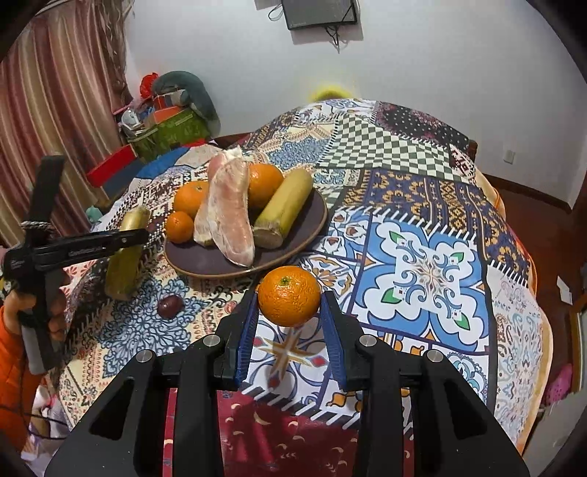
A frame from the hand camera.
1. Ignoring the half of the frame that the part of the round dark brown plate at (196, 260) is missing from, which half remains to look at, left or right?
Left.
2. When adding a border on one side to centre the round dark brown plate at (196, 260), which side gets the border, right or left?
Left.
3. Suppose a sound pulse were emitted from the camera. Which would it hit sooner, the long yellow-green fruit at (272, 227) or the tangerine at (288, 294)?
The tangerine.
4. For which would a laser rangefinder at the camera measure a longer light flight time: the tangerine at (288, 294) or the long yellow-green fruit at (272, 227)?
The long yellow-green fruit.
